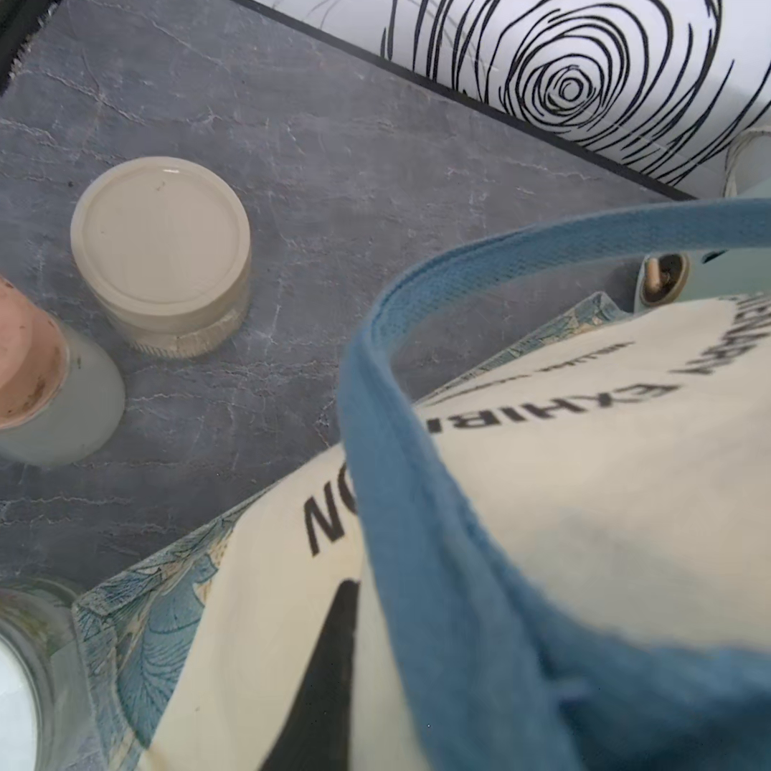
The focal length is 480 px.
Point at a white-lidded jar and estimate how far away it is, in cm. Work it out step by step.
Location: (162, 225)
Edge pixels: (99, 300), (242, 206)
Size in pixels = sqrt((242 - 99)^2 + (300 - 206)^2) = 171 px
Real size: about 7.7 cm
Distance from the camera = focal length * real size / size in pixels = 480 * 7.7 / 171 = 21.6 cm
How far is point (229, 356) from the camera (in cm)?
29.3
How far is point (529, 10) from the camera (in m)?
0.366
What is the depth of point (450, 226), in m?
0.360
